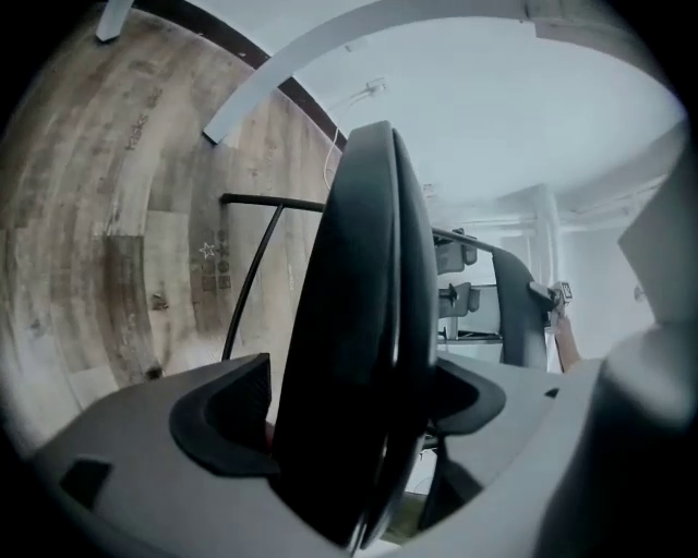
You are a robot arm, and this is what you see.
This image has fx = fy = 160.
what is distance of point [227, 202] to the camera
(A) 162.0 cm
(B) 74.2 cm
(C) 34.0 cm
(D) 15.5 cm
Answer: (C) 34.0 cm
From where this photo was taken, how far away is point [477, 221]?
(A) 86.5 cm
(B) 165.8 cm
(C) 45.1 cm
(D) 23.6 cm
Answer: (B) 165.8 cm
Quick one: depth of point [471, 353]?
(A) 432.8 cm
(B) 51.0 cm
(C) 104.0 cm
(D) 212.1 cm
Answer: (D) 212.1 cm
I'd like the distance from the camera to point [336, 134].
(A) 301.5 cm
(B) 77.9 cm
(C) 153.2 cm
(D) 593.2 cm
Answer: (B) 77.9 cm
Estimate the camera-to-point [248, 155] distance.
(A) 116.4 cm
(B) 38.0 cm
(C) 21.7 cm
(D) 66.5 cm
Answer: (B) 38.0 cm
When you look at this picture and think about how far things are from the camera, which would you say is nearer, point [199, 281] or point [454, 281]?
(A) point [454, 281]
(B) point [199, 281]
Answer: (B) point [199, 281]
